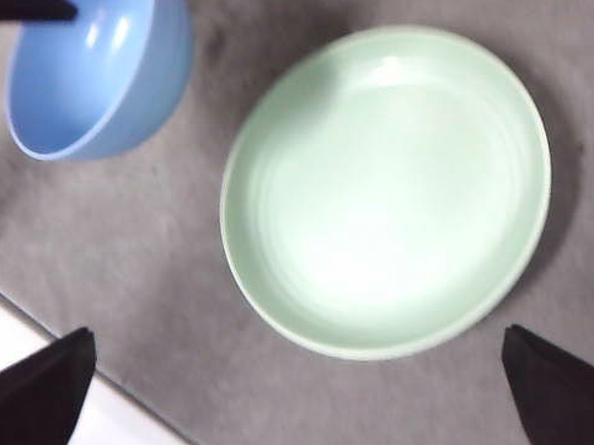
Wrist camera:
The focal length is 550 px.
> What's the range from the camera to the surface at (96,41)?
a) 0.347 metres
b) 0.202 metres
a)
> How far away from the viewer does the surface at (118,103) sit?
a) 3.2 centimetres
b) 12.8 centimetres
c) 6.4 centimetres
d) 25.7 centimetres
d)
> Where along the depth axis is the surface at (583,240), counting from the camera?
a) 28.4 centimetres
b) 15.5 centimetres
a)
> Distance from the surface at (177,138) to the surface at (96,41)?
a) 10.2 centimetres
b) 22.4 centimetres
a)
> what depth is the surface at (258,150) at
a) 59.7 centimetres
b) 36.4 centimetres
b)
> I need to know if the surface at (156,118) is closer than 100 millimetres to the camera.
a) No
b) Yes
a)
